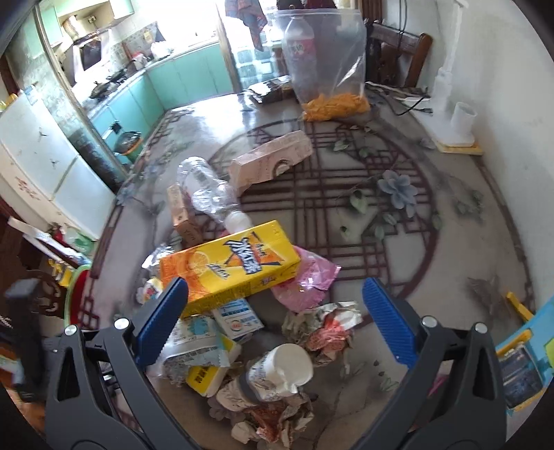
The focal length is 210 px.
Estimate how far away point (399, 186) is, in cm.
30.9
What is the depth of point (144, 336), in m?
0.062
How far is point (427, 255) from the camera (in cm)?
23.9
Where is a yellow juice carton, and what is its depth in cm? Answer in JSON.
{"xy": [228, 266], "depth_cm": 18.8}
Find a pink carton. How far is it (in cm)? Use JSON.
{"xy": [270, 159], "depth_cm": 31.7}
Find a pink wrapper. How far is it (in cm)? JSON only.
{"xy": [305, 280], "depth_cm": 21.3}
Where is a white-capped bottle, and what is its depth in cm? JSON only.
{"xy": [277, 373], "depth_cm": 13.7}
